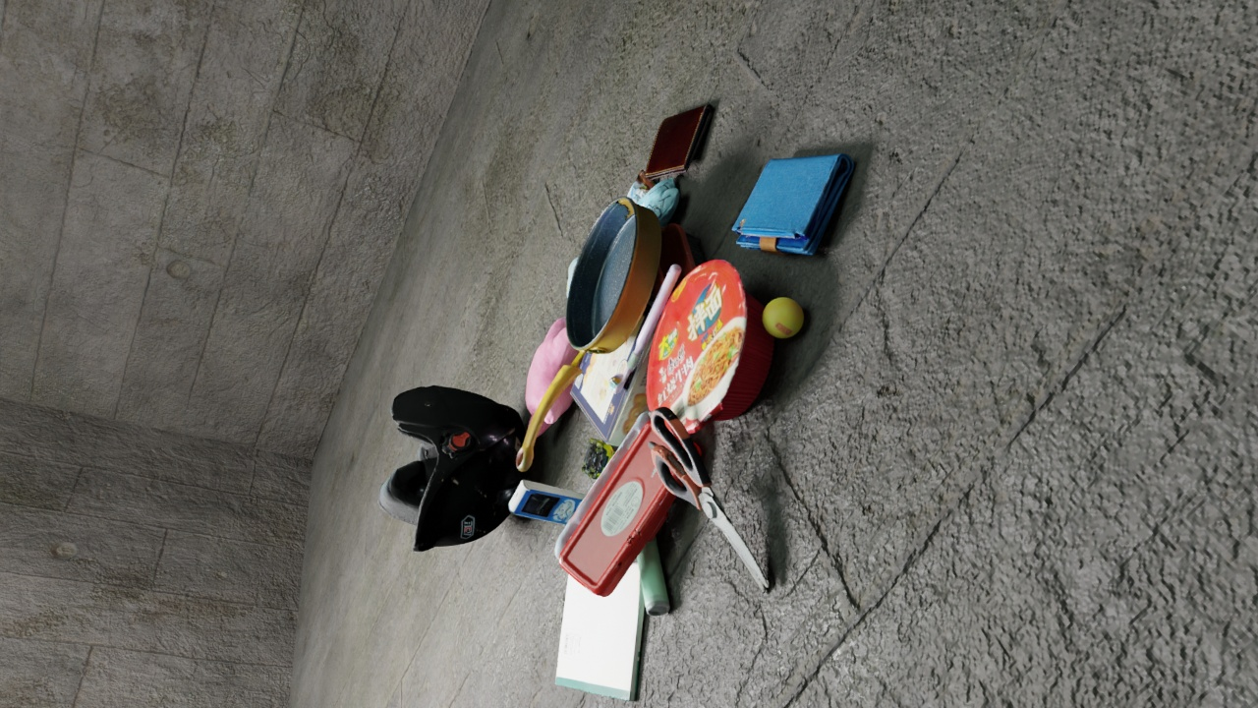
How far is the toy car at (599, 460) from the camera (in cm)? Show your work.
Endpoints: (604, 441), (588, 476)
Real size ≈ 5.0 cm
Size in pixels = sqrt((604 - 588)^2 + (476 - 441)^2) = 38 px
Focal length ≈ 900 px
Distance from the camera = focal length * real size / size in pixels = 900 * 5.0 / 38 = 118.4 cm
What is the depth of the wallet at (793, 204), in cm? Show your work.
Endpoints: (738, 244), (852, 160)
Real size ≈ 14.6 cm
Size in pixels = sqrt((852 - 738)^2 + (244 - 160)^2) = 142 px
Distance from the camera = focal length * real size / size in pixels = 900 * 14.6 / 142 = 92.5 cm
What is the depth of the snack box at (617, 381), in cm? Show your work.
Endpoints: (664, 298), (603, 441)
Real size ≈ 20.3 cm
Size in pixels = sqrt((664 - 603)^2 + (441 - 298)^2) = 155 px
Distance from the camera = focal length * real size / size in pixels = 900 * 20.3 / 155 = 117.9 cm
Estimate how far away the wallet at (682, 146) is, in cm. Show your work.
Endpoints: (709, 104), (642, 176)
Real size ≈ 13.5 cm
Size in pixels = sqrt((709 - 642)^2 + (176 - 104)^2) = 98 px
Distance from the camera = focal length * real size / size in pixels = 900 * 13.5 / 98 = 124.0 cm
